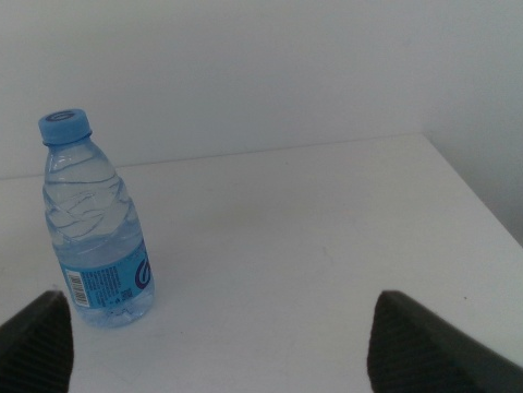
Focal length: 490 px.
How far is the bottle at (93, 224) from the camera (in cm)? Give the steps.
Real size ≈ 16.5 cm
Edge pixels: (61, 112), (122, 324)
Size in pixels = √((122 − 61)² + (324 − 112)²) = 221 px
Depth = focal length × real size / size in pixels = 490 × 16.5 / 221 = 36.6 cm
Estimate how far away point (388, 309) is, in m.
0.108
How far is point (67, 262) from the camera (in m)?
0.356
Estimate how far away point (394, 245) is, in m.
0.434
